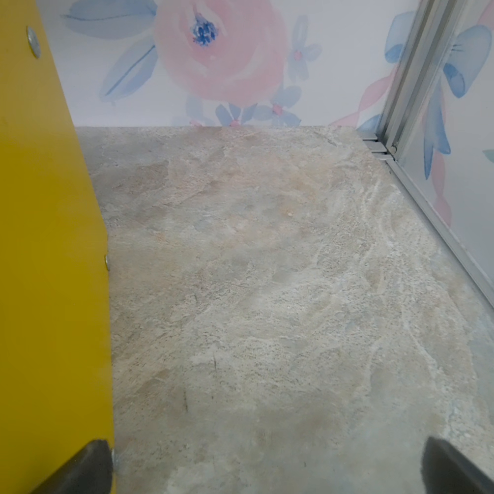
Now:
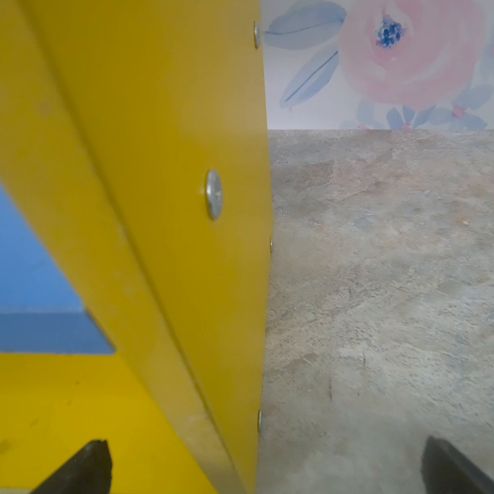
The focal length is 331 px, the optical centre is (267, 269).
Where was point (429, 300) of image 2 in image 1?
[266, 291]
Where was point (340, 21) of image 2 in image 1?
[152, 13]
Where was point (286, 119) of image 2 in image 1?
[109, 115]
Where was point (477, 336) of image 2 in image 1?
[305, 316]
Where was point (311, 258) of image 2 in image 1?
[153, 270]
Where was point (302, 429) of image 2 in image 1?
[161, 451]
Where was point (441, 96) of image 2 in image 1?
[261, 94]
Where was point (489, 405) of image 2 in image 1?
[318, 372]
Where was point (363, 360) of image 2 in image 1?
[213, 363]
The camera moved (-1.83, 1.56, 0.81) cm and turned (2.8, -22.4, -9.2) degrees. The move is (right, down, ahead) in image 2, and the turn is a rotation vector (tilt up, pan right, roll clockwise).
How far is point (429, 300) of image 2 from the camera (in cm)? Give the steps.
In image 1: (266, 291)
Lens distortion: small
Without the rotation = (266, 291) rotated by (-2.8, 22.4, 9.2) degrees = (397, 320)
Parallax in x = 397 - 429 = -32 px
Pixels from centre = 397 - 267 = 130 px
Depth = (focal length * move right - pixels from centre * move ahead) / parallax = (331 * (-1.83) - 130 * 0.81) / (-32) = (-605.73 - 105.3) / (-32) = -711.03 / (-32) = 22.2 cm
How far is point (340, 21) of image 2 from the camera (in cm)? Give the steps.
In image 1: (152, 13)
Lens distortion: small, but non-square pixels can throw off triangulation
Depth by eye ~ 34.6 cm
